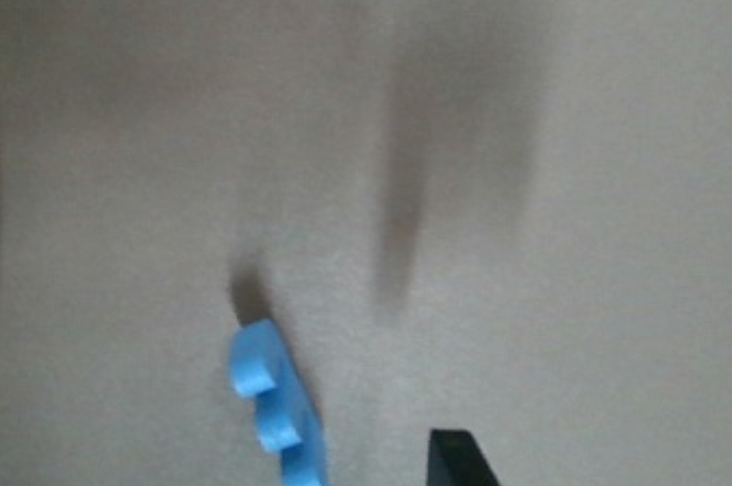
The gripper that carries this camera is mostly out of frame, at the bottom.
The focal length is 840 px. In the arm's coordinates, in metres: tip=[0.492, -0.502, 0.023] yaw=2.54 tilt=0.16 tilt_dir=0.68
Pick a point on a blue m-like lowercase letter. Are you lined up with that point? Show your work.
Blue m-like lowercase letter: pixel (274, 411)
Spot straight below the gripper: (205, 390)
Error right in the picture ≈ 0.015 m
Error up in the picture ≈ 0.006 m (measured in the arm's xy plane; from this camera angle, the point appears below the landing spot)
Picture right, in the arm's axes = (cos(yaw), sin(yaw)) = (cos(2.54), sin(2.54)) = (-0.824, 0.566)
Picture up, in the arm's axes = (-sin(yaw), cos(yaw)) = (-0.566, -0.824)
Move = error right · picture right + error up · picture up = 0.015 · (-0.824, 0.566) + 0.006 · (-0.566, -0.824) = (-0.016, 0.004) m
Target = tip + move = (0.492, -0.502) + (-0.016, 0.004) = (0.476, -0.498) m
Length of the move = √((-0.016)² + 0.004²) = 0.016 m
Lined up (within 0.02 m)? 0.016 < 0.02, so yes
